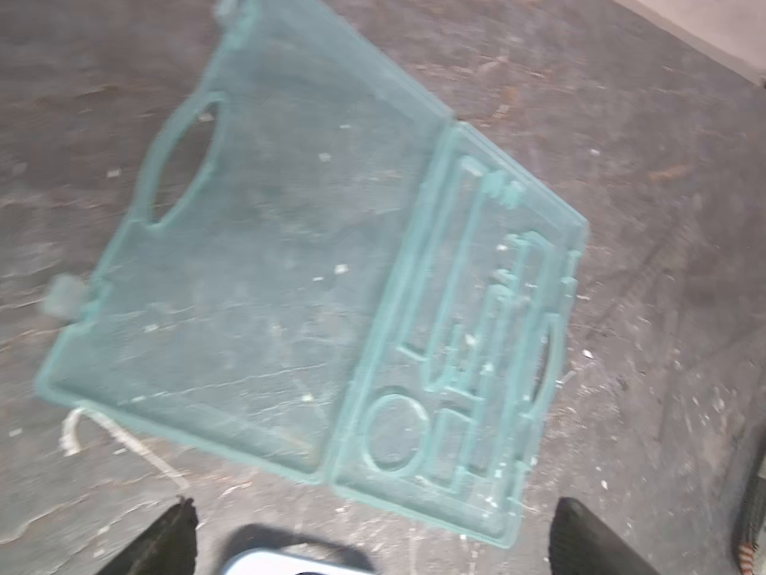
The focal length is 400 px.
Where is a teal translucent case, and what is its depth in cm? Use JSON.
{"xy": [326, 326], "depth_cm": 25.3}
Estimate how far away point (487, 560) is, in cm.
28.9
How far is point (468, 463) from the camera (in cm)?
28.8
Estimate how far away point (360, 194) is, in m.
0.270
